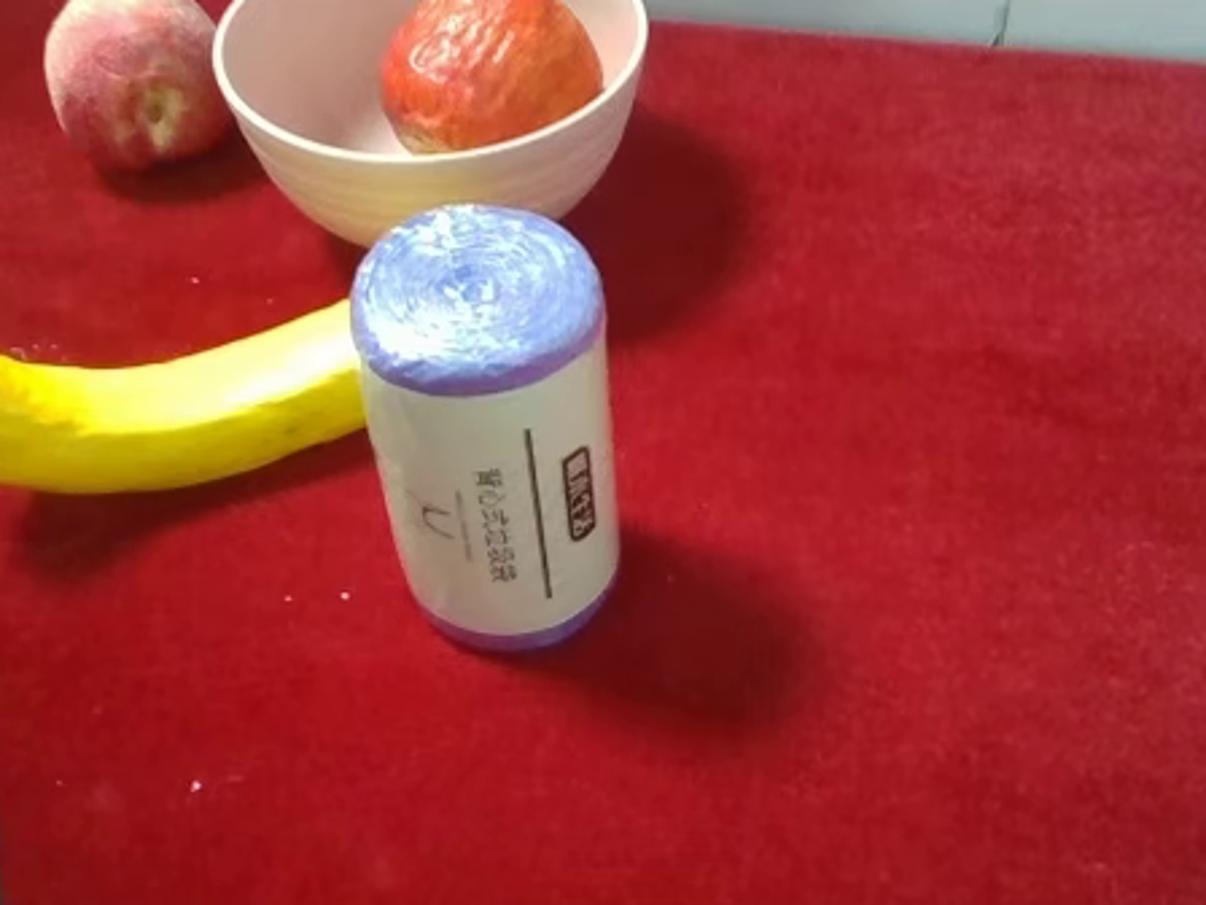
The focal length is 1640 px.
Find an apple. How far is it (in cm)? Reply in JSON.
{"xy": [493, 60], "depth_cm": 53.4}
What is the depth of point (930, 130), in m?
0.61
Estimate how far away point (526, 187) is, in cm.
51.2
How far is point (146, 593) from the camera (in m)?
0.47
